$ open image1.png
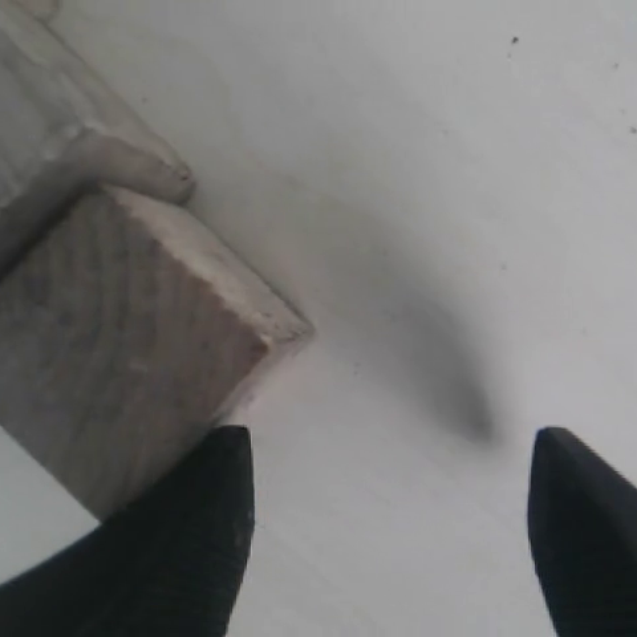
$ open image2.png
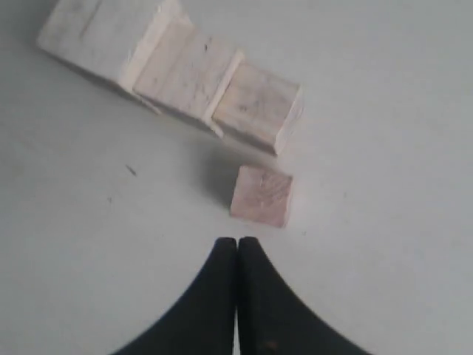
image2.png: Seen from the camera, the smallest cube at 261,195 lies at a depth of 0.250 m.
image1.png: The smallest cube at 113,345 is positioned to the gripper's left.
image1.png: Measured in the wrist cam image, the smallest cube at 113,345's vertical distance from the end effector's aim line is 0.031 m up.
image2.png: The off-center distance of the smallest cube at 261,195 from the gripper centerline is 0.018 m right.
